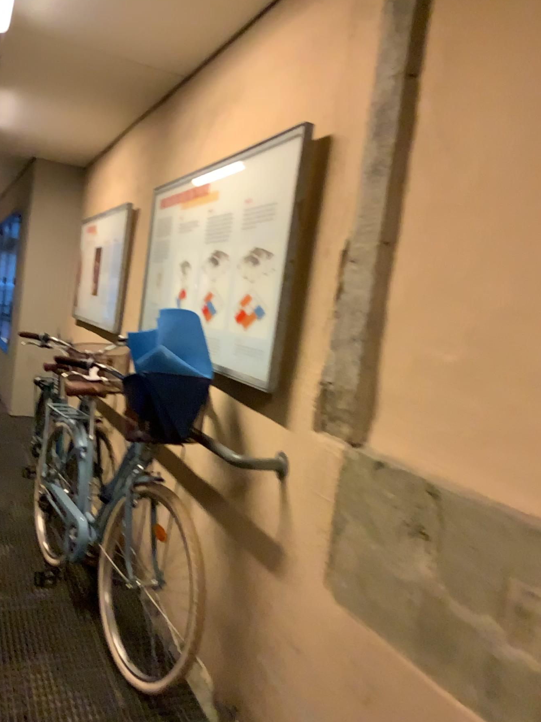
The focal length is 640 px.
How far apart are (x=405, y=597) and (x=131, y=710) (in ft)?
3.73

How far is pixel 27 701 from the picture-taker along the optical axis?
207cm

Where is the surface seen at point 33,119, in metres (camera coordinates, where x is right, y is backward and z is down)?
(-1.68, -4.54, -1.72)

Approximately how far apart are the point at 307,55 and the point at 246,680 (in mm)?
2185

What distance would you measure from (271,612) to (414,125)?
1532 millimetres

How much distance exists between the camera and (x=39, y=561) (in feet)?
10.2

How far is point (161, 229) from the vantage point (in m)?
3.53

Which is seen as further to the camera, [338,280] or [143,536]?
[143,536]

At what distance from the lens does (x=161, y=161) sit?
3760 millimetres

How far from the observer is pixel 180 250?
3180 mm

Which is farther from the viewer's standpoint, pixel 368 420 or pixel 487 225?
pixel 368 420

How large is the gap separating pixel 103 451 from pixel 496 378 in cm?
202

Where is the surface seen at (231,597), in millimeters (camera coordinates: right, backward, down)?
(-142, -2343, 865)

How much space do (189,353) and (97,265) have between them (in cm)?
277

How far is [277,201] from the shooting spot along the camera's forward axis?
87.6 inches

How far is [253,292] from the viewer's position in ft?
7.70

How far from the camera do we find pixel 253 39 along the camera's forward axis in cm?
280

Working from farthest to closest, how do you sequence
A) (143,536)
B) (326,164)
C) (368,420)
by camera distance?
(143,536)
(326,164)
(368,420)

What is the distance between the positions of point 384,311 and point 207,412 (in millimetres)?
1027

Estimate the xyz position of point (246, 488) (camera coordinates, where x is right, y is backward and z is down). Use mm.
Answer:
(-86, -2339, 463)

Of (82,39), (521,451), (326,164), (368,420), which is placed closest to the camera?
(521,451)

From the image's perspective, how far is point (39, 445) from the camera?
10.7 ft

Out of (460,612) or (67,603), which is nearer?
(460,612)
